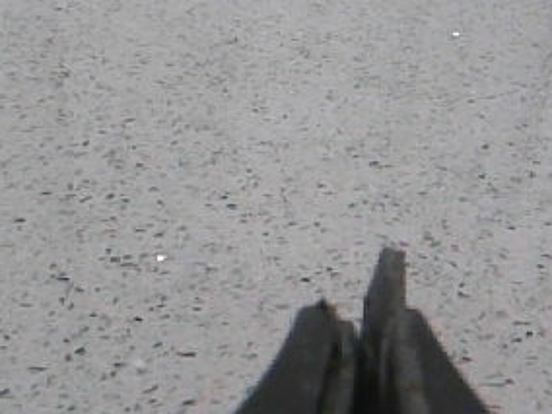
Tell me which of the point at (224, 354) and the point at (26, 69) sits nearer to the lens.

The point at (224, 354)

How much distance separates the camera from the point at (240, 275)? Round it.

Around 24 cm

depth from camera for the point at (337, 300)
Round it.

Around 23 cm

